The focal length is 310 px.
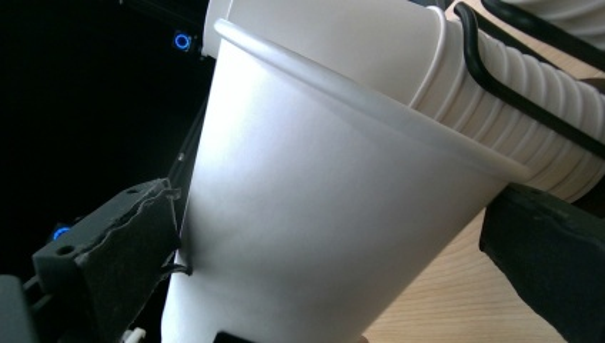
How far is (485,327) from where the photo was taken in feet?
0.738

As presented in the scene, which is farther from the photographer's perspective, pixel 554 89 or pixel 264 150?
pixel 554 89

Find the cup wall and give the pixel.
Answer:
(321, 215)

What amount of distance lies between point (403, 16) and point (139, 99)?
1337 mm

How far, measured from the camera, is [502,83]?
154mm

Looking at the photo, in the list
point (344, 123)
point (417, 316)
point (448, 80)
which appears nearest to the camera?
point (344, 123)

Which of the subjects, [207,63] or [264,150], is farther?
[207,63]

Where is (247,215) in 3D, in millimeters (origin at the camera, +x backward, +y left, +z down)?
(-69, 12, 10)

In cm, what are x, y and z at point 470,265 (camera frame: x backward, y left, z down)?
(-25.7, -14.1, 7.8)

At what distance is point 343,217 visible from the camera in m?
0.064

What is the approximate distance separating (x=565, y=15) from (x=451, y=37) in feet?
0.140

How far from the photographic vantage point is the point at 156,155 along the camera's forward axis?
1.199 meters

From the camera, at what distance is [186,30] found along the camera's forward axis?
1370 mm

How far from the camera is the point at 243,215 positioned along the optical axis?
0.070m

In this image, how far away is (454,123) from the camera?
157 mm

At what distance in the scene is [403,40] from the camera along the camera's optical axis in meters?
0.147

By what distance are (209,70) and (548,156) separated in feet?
4.597

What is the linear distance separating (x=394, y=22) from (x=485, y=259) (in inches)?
7.89
